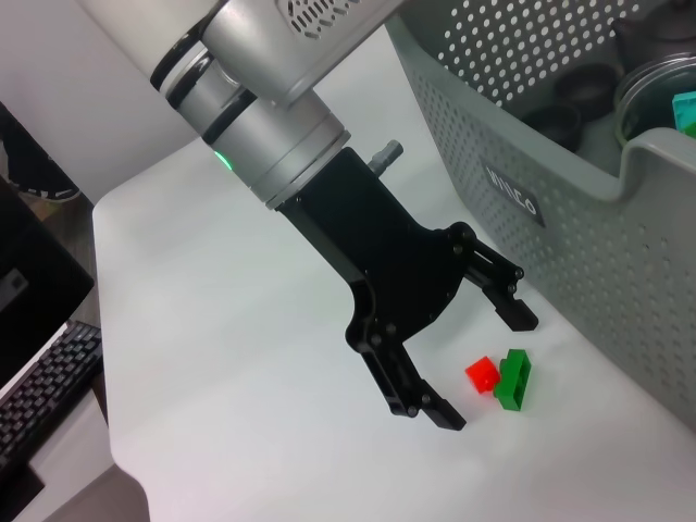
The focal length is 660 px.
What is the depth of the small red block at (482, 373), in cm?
37.1
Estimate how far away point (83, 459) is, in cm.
77.7
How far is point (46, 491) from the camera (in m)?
0.764
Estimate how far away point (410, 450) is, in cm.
37.4
